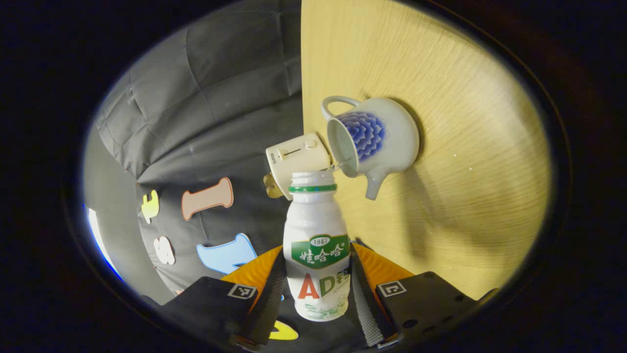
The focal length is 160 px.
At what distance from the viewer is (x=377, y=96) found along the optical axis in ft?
0.511

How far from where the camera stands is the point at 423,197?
150 mm

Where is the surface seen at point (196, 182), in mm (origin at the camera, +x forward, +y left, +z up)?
(646, 622, -18)

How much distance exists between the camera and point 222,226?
556 mm

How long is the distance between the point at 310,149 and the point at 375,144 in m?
0.347

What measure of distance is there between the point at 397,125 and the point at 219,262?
0.745 meters

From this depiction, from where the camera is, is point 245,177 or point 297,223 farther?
point 245,177

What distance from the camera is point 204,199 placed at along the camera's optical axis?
608 mm

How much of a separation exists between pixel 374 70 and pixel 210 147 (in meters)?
0.866

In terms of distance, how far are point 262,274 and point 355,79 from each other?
26.7 cm

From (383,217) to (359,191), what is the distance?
0.102 metres

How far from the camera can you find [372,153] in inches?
4.63

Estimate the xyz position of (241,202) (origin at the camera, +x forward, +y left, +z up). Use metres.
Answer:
(0.616, 0.321, -0.112)

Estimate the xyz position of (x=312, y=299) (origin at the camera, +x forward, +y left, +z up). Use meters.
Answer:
(0.096, 0.004, -0.114)

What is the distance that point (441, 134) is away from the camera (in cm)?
9.7

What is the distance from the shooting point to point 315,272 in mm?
98

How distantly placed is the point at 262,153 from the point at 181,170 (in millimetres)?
521

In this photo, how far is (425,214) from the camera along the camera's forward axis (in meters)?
0.151

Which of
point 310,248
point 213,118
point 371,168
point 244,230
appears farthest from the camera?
point 213,118

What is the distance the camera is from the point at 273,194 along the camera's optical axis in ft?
1.768

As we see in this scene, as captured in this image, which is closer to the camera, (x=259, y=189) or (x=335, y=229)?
(x=335, y=229)

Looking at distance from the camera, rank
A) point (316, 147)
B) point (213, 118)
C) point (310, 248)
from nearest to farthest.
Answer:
1. point (310, 248)
2. point (316, 147)
3. point (213, 118)

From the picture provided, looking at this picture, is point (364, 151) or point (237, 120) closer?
point (364, 151)
